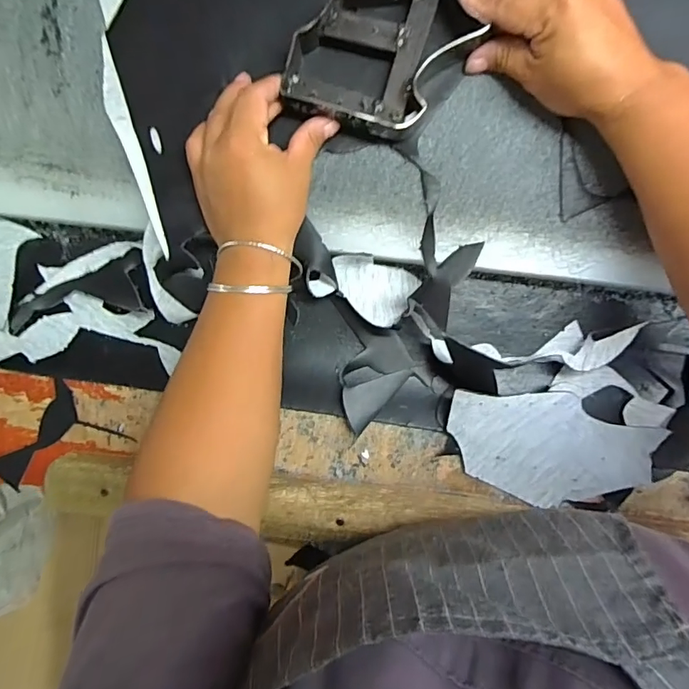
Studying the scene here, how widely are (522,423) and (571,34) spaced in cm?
27.6

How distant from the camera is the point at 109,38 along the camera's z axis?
0.39 meters

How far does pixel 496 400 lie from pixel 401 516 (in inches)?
4.71

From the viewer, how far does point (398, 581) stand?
0.726 feet

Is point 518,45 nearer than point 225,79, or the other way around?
point 518,45

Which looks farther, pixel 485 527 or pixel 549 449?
pixel 549 449

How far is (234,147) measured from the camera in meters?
0.32

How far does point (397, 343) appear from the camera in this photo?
16.83 inches

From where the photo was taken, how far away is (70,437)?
432 mm

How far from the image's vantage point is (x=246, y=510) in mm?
323

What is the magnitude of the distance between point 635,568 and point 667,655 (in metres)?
0.04

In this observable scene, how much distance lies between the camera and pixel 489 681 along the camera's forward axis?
0.21 m

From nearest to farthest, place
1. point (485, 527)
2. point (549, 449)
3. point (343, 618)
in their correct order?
point (343, 618)
point (485, 527)
point (549, 449)

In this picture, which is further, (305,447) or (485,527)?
(305,447)

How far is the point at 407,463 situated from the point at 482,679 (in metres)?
0.21

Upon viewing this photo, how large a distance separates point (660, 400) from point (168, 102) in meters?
0.48

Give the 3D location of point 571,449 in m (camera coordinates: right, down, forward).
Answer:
(0.188, 0.087, 0.404)

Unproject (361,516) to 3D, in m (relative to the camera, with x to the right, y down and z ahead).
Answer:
(0.014, 0.137, 0.388)

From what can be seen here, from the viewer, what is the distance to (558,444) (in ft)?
1.32

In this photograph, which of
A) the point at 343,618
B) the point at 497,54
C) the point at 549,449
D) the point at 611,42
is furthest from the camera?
the point at 549,449

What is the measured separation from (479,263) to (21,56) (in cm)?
40.8

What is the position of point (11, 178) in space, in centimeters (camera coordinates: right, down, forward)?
(-27.8, -13.8, 40.0)

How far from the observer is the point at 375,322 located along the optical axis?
40.6 centimetres
